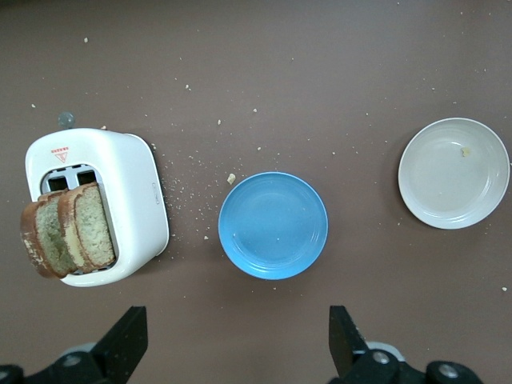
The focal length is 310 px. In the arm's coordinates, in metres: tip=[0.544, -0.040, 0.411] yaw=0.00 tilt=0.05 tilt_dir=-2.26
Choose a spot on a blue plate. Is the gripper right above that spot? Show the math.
Blue plate: at (273, 218)
Where the gripper would land: (260, 201)
Gap right in the image ≈ 0.023 m
Gap up in the image ≈ -0.032 m
Image right, in the arm's axes = (cos(yaw), sin(yaw)) = (cos(0.00), sin(0.00)) = (1.000, 0.000)
Image up, in the arm's axes = (-sin(yaw), cos(yaw)) = (0.000, 1.000)
Move = gap right × image right + gap up × image up = 0.023 × (1.000, 0.000) + (-0.032) × (0.000, 1.000) = (0.023, -0.032) m
New position = tip + move = (0.544, -0.040) + (0.023, -0.032) = (0.567, -0.072) m
Length of the move = √(0.023² + (-0.032)²) = 0.039 m
Lined up (within 0.02 m)? 0.039 ≥ 0.02, so no
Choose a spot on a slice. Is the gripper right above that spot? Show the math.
Slice: at (82, 219)
Where the gripper would land: (260, 201)
Gap right in the image ≈ -0.210 m
Gap up in the image ≈ 0.012 m (measured in the arm's xy plane; from this camera angle, the point appears below the landing spot)
Image right, in the arm's axes = (cos(yaw), sin(yaw)) = (cos(0.00), sin(0.00)) = (1.000, 0.000)
Image up, in the arm's axes = (-sin(yaw), cos(yaw)) = (0.000, 1.000)
Move = gap right × image right + gap up × image up = -0.210 × (1.000, 0.000) + 0.012 × (0.000, 1.000) = (-0.210, 0.012) m
New position = tip + move = (0.544, -0.040) + (-0.210, 0.012) = (0.334, -0.028) m
Length of the move = √((-0.210)² + 0.012²) = 0.210 m
Lined up (within 0.02 m)? 0.210 ≥ 0.02, so no
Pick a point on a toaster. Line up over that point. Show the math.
Toaster: at (74, 158)
Where the gripper would land: (260, 201)
Gap right in the image ≈ -0.246 m
Gap up in the image ≈ 0.087 m
Image right, in the arm's axes = (cos(yaw), sin(yaw)) = (cos(0.00), sin(0.00)) = (1.000, 0.000)
Image up, in the arm's axes = (-sin(yaw), cos(yaw)) = (0.000, 1.000)
Move = gap right × image right + gap up × image up = -0.246 × (1.000, 0.000) + 0.087 × (0.000, 1.000) = (-0.246, 0.087) m
New position = tip + move = (0.544, -0.040) + (-0.246, 0.087) = (0.298, 0.047) m
Length of the move = √((-0.246)² + 0.087²) = 0.261 m
Lined up to begin with (within 0.02 m)? 0.261 ≥ 0.02, so no
